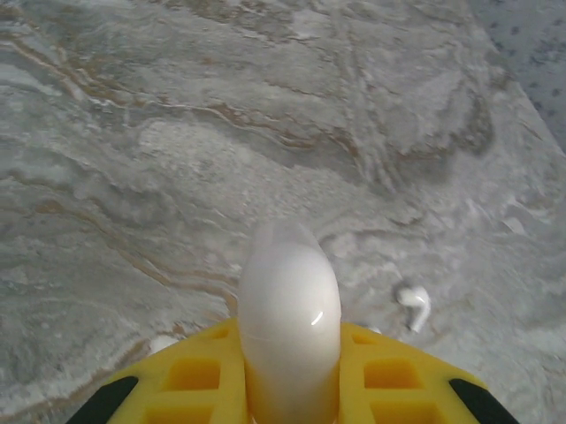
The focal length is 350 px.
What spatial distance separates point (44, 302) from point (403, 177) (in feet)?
0.875

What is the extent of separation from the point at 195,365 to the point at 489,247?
335 millimetres

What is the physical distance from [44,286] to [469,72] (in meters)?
0.490

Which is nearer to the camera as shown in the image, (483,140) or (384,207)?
(384,207)

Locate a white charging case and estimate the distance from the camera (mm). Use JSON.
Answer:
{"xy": [291, 328], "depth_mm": 63}

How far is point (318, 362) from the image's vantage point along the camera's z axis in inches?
2.55

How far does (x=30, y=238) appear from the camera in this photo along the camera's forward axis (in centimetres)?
15.8

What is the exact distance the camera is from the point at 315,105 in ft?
0.914

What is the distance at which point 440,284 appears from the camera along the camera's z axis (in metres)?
0.279

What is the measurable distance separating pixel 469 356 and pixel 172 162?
0.856ft

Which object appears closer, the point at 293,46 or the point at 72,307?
the point at 72,307

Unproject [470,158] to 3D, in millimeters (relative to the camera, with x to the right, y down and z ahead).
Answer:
(194, -57, 367)

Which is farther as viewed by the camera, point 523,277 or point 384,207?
point 523,277

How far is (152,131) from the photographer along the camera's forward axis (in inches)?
8.05

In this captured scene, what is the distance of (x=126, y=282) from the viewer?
0.561 ft

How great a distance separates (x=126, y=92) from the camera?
0.205 metres

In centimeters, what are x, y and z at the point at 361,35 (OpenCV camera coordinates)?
(7.4, -17.7, 34.5)

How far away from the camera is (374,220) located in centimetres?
26.7
